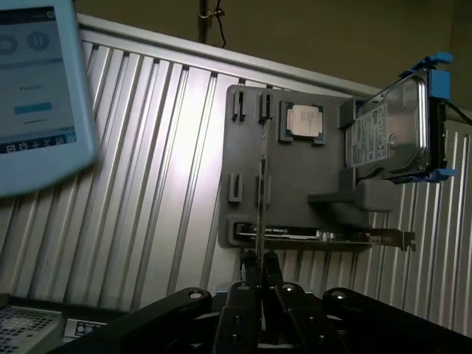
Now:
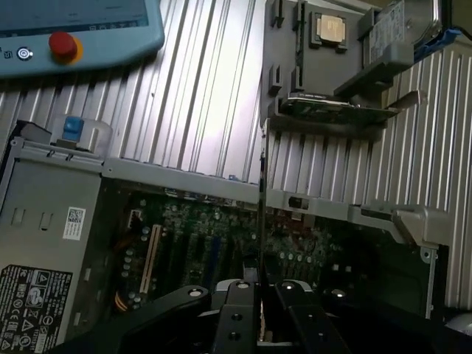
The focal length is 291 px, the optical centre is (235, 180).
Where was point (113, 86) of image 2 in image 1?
[43, 205]
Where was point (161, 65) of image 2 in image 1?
[101, 172]
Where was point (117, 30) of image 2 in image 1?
[40, 150]
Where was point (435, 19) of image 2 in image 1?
[422, 146]
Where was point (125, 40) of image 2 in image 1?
[48, 160]
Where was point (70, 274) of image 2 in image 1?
out of view
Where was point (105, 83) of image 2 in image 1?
[33, 203]
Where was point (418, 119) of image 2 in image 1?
[415, 218]
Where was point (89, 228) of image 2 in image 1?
out of view
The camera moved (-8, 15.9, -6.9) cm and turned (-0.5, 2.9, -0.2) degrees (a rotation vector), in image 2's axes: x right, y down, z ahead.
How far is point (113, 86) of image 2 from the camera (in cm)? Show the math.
In image 1: (43, 205)
Lens distortion: small
Without the rotation = (43, 205) rotated by (0.5, -2.9, 0.2) degrees = (21, 203)
Disparity in y = 203 − 86 = 117 px
Pixels from centre = 203 − 180 = 23 px
Depth = (focal length × move down − pixels from centre × move ahead) ÷ disparity = (291 × 15.9 − 23 × (-6.9)) ÷ 117 = (4626.9 − (-158.7)) ÷ 117 = 4785.6 ÷ 117 = 40.9 cm
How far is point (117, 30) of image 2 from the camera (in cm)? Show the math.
In image 1: (40, 150)
Lens distortion: small
Without the rotation = (40, 150) rotated by (0.5, -2.9, 0.2) degrees = (18, 146)
Disparity in y = 146 − 30 = 116 px
Pixels from centre = 146 − 180 = -34 px
Depth = (focal length × move down − pixels from centre × move ahead) ÷ disparity = (291 × 15.9 − (-34) × (-6.9)) ÷ 116 = (4626.9 − 234.6) ÷ 116 = 4392.3 ÷ 116 = 37.9 cm
